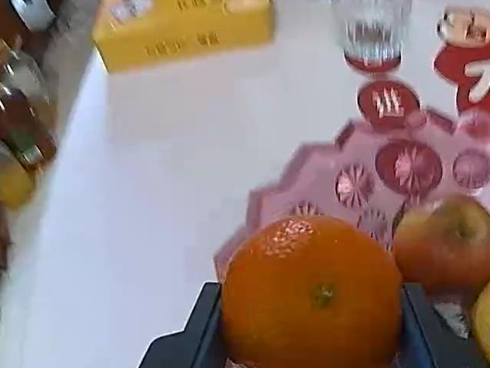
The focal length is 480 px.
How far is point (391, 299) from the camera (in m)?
0.105
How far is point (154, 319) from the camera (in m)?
0.310
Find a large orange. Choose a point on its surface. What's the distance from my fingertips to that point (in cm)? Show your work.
Where the fingertips would meet: pixel (303, 301), depth ≈ 13.1 cm
Large orange: pixel (309, 289), depth ≈ 9.7 cm
Forward = object depth - fingertip depth = 9.7 - 13.1 = -3.4 cm
Right of the fingertips ≈ 0.1 cm
Down from the fingertips ≈ -1.1 cm
Total distance = sqrt(forward^2 + right^2 + down^2) = sqrt((-3.4)^2 + 0.1^2 + (-1.1)^2) = 3.6 cm
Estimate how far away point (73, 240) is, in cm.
34.9
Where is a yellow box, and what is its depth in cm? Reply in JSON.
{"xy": [198, 10], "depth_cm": 44.0}
